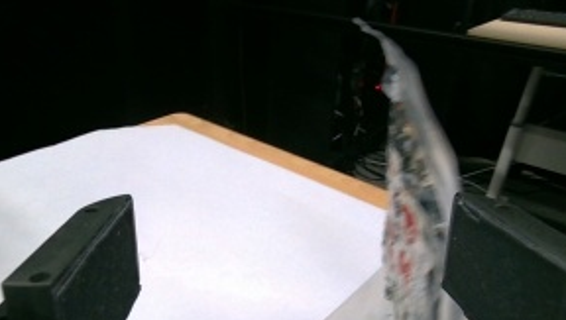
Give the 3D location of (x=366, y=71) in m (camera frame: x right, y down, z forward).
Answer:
(0.380, -0.404, 2.029)

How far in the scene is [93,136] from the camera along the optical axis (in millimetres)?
651

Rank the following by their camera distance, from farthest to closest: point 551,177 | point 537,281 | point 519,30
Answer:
point 551,177, point 519,30, point 537,281

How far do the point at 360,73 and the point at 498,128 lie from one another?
65.4 centimetres

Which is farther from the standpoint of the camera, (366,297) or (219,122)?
(219,122)

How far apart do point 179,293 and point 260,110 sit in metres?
1.414

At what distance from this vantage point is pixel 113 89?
1.434 m

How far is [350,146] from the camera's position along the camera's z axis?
2065mm

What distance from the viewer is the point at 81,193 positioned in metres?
0.507

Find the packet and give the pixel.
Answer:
[413, 238]

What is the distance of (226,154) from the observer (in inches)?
24.57

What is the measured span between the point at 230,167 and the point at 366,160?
1.678m

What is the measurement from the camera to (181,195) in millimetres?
519

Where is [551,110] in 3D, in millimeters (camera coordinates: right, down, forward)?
(1070, -193, 1794)

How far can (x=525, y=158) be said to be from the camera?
1.632 m

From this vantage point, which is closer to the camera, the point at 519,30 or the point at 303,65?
the point at 519,30

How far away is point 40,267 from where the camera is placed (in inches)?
2.51

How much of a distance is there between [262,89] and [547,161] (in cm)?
107.3
